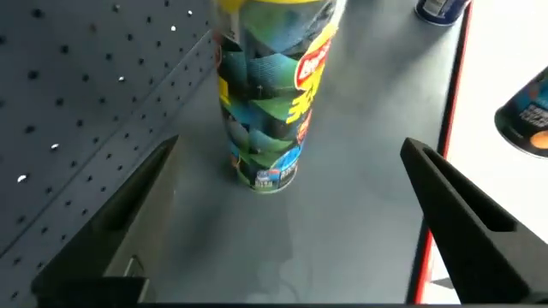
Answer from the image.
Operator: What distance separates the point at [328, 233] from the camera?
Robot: It's roughly 26.4 centimetres from the lens.
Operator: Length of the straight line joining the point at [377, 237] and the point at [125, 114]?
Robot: I get 25.9 centimetres.
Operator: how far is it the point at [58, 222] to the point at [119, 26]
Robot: It comes to 16.7 centimetres.
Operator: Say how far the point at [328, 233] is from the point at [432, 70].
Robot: Just about 26.9 centimetres.
